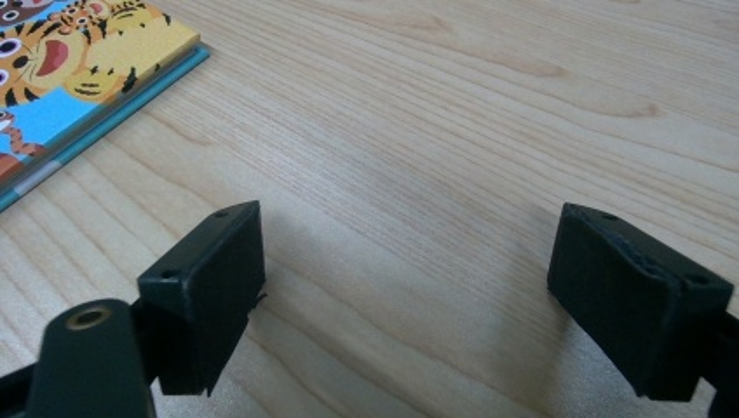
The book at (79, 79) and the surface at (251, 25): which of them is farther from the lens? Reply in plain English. the surface at (251, 25)
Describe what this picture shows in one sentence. Two black gripper fingers are held open over a pale wood-grain table, with part of a colorful book with cartoon tigers on its cover at the upper left.
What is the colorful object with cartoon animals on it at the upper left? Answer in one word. Book
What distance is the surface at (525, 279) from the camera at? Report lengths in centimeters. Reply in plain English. About 10.1 cm from the camera.
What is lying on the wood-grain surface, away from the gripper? A book with cartoon tigers
